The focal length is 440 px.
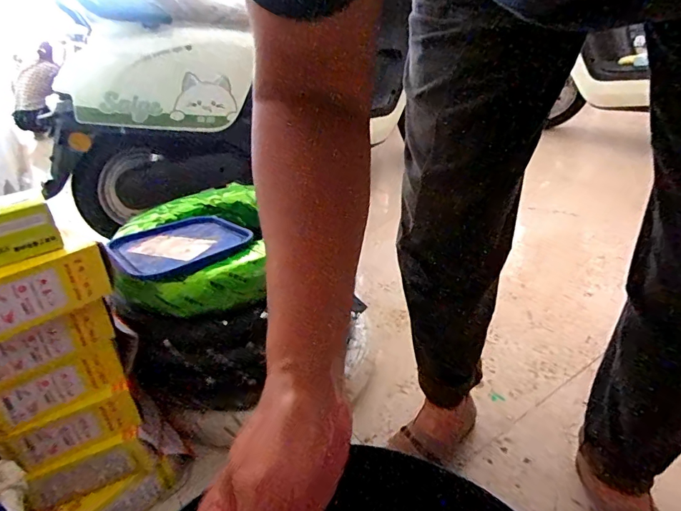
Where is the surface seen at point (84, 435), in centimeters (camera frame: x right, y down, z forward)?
(-36.5, 25.6, 60.5)

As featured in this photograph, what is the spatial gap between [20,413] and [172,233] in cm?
34.8

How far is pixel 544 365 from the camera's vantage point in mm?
905

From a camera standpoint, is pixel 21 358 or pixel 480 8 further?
pixel 21 358

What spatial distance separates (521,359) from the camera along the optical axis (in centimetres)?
93.7

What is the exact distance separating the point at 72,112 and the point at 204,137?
14.25 inches

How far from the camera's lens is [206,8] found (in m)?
1.227

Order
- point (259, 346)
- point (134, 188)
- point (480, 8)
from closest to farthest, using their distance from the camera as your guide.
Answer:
point (480, 8) < point (259, 346) < point (134, 188)

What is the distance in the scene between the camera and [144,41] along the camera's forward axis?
1.160 metres

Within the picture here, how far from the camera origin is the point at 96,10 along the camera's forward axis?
107.4cm

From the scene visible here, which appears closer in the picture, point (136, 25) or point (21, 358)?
point (21, 358)

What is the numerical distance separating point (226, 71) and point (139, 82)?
25.4 centimetres

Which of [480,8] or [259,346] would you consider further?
[259,346]

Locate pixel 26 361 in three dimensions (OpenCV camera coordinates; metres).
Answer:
(-0.409, 0.137, 0.547)

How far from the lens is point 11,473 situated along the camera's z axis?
0.501m

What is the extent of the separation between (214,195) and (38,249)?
0.437m

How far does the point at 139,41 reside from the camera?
3.813 ft

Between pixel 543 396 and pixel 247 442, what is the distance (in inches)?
30.39

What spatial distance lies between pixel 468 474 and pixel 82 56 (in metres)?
1.390

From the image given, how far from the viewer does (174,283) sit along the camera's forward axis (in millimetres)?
630

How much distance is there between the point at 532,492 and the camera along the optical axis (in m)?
0.665

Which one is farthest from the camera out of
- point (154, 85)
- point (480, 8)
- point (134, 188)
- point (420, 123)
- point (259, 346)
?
point (134, 188)

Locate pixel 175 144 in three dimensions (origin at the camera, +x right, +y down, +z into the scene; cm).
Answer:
(-49.9, -33.6, 129.5)
